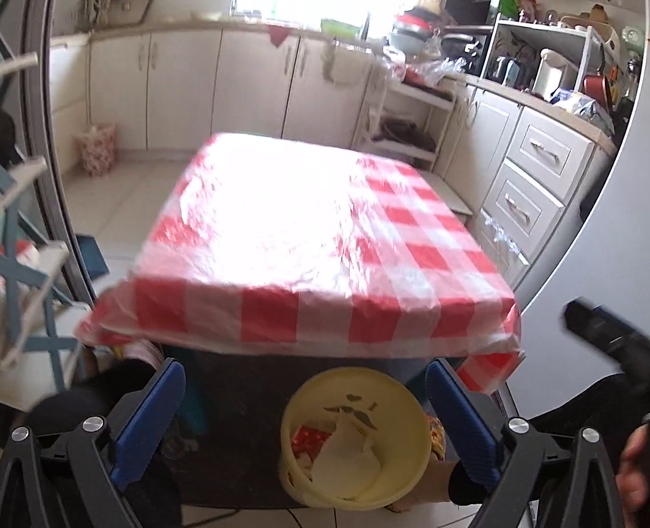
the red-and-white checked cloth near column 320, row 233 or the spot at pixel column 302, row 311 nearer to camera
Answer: the spot at pixel column 302, row 311
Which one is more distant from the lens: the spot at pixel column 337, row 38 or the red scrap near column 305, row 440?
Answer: the spot at pixel column 337, row 38
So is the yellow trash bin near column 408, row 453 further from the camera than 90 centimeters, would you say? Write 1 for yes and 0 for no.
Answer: 0
